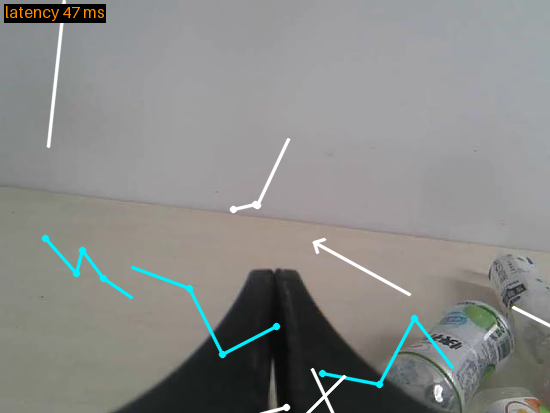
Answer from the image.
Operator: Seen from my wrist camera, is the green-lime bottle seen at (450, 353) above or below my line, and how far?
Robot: 0.190 m down relative to the gripper axis.
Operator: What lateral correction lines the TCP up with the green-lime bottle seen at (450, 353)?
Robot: 0.151 m right, approximately.
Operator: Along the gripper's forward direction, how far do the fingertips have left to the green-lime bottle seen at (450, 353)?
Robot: Roughly 0.193 m.
